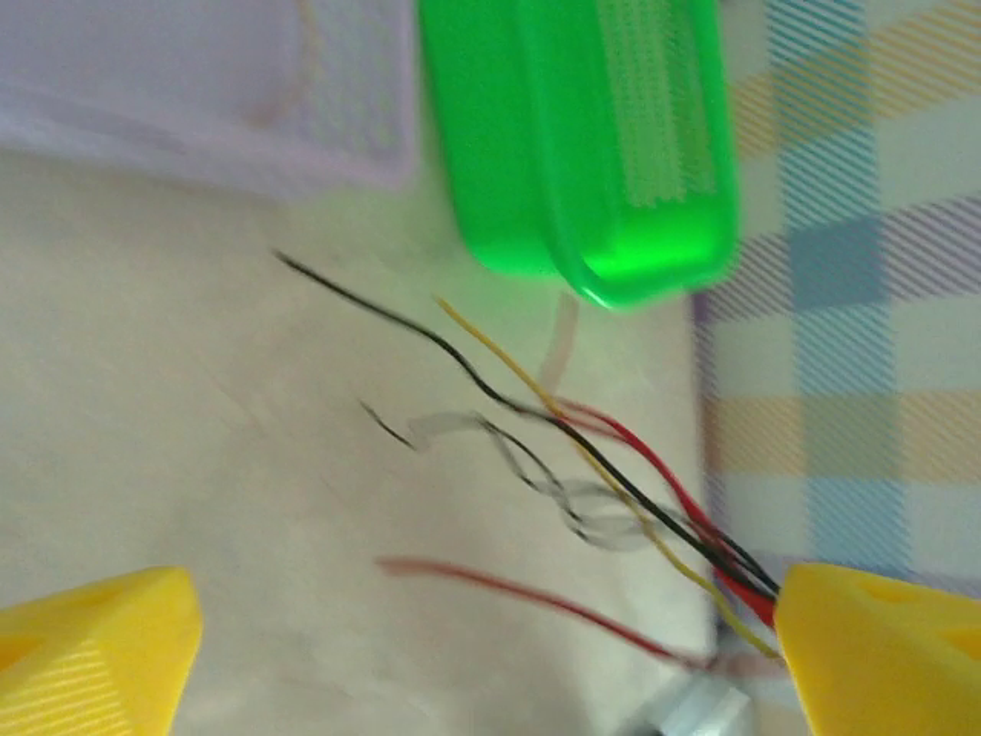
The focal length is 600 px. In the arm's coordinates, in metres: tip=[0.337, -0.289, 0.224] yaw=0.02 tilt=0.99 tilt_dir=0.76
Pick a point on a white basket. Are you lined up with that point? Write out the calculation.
White basket: at (278, 98)
Where the gripper would land if lowered vertically: (85, 517)
Gap right in the picture ≈ 0.063 m
Gap up in the picture ≈ 0.194 m
Picture right, in the arm's axes = (cos(yaw), sin(yaw)) = (cos(0.02), sin(0.02)) = (1.000, 0.020)
Picture up, in the arm's axes = (-sin(yaw), cos(yaw)) = (-0.020, 1.000)
Move = gap right * picture right + gap up * picture up = 0.063 * (1.000, 0.020) + 0.194 * (-0.020, 1.000) = (0.059, 0.195) m
Target = tip + move = (0.337, -0.289) + (0.059, 0.195) = (0.396, -0.094) m
Distance to move = sqrt(0.059^2 + 0.195^2) = 0.204 m
Lined up (within 0.02 m)? 0.204 >= 0.02, so no
